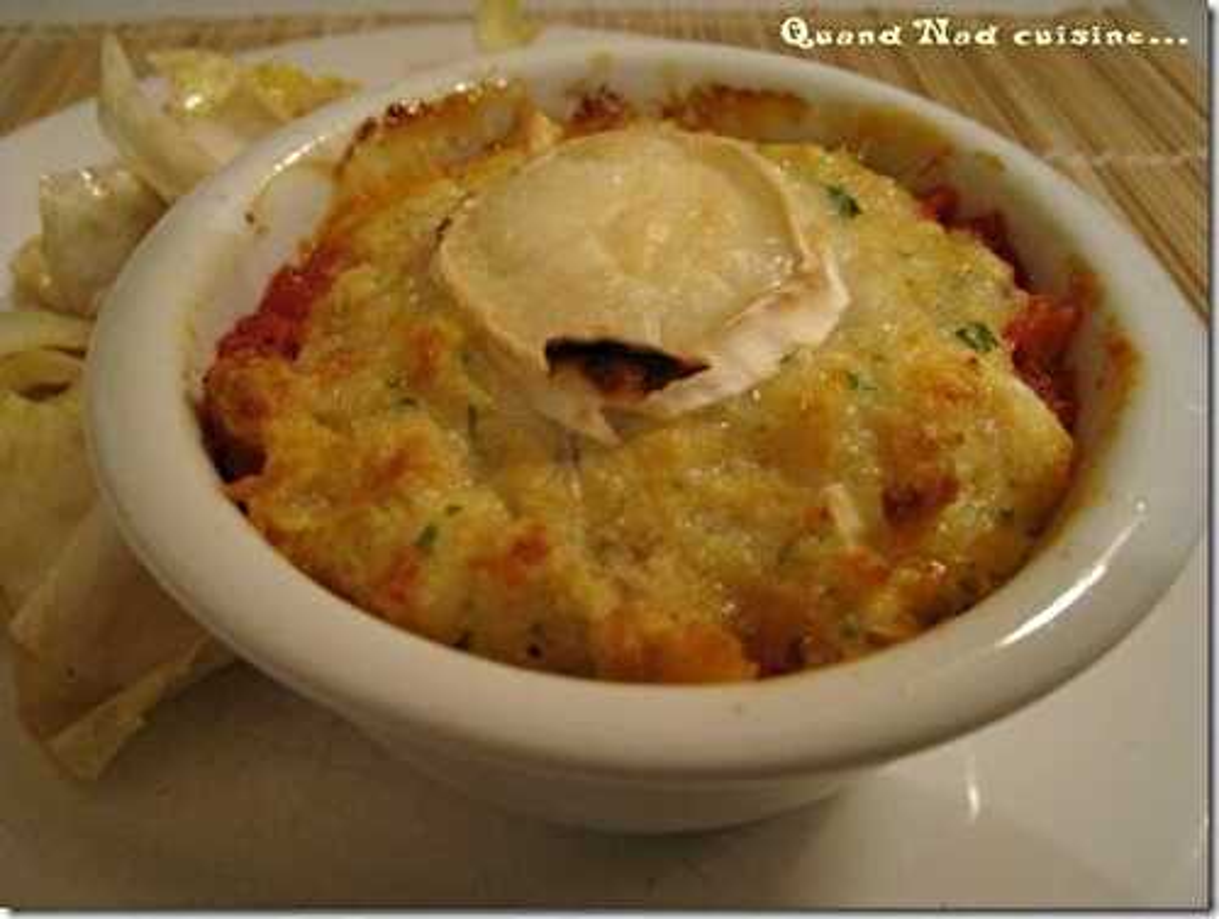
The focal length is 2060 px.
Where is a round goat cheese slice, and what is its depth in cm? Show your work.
Pixel: (642, 271)
Edges: (442, 276), (832, 266)
Size in pixels = √((832 - 442)² + (276 - 266)²) = 390 px
True size ≈ 4.6 cm
Distance = focal length · true size / size in pixels = 2060 · 4.6 / 390 = 24.3 cm
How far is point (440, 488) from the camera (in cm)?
22.9
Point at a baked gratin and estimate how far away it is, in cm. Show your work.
Pixel: (642, 398)
Edges: (218, 361), (1066, 435)
Size in pixels = √((1066 - 218)² + (435 - 361)²) = 851 px
True size ≈ 9.7 cm
Distance = focal length · true size / size in pixels = 2060 · 9.7 / 851 = 23.5 cm
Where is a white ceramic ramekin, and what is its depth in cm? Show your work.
Pixel: (644, 722)
Edges: (98, 479), (1190, 527)
Size in pixels = √((1190 - 98)² + (527 - 479)²) = 1093 px
True size ≈ 11.6 cm
Distance = focal length · true size / size in pixels = 2060 · 11.6 / 1093 = 21.9 cm
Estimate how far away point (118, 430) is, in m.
0.233
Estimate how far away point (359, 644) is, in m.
0.211
